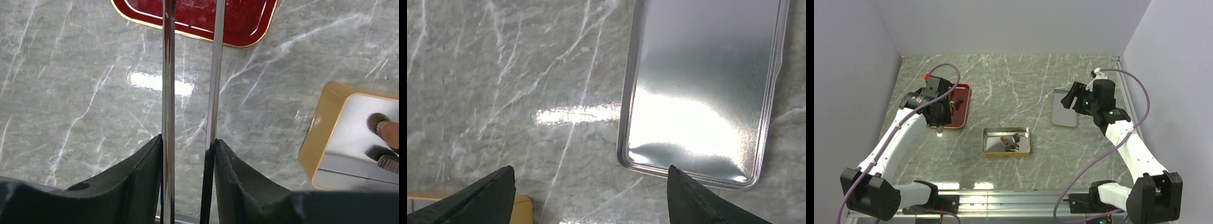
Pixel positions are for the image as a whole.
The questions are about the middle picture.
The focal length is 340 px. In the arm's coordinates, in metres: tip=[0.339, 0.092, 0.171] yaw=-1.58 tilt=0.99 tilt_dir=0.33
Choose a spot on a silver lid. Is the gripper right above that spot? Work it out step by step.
Silver lid: at (707, 57)
Spot straight below the gripper: (680, 161)
Error right in the picture ~ 0.023 m
Error up in the picture ~ 0.085 m
Picture right, in the arm's axes = (cos(yaw), sin(yaw)) = (cos(-1.58), sin(-1.58)) = (-0.009, -1.000)
Picture up, in the arm's axes = (-sin(yaw), cos(yaw)) = (1.000, -0.009)
Move = error right * picture right + error up * picture up = 0.023 * (-0.009, -1.000) + 0.085 * (1.000, -0.009) = (0.085, -0.024) m
New position = tip + move = (0.339, 0.092) + (0.085, -0.024) = (0.424, 0.068) m
Length of the move = sqrt(0.085**2 + (-0.024)**2) = 0.088 m
Lined up (within 0.02 m)? 0.088 >= 0.02, so no
